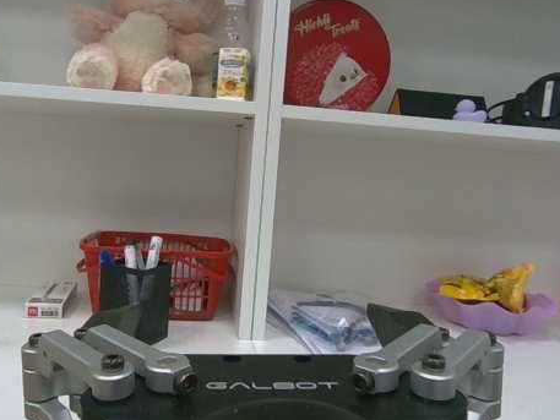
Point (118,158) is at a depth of 87.5 cm.
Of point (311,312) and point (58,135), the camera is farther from point (58,135).
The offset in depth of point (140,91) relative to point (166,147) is -15.2 cm.
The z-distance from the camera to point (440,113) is 86.5 cm.
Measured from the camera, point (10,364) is 53.9 cm away.
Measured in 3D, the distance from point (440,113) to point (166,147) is 49.8 cm.
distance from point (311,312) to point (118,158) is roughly 45.6 cm
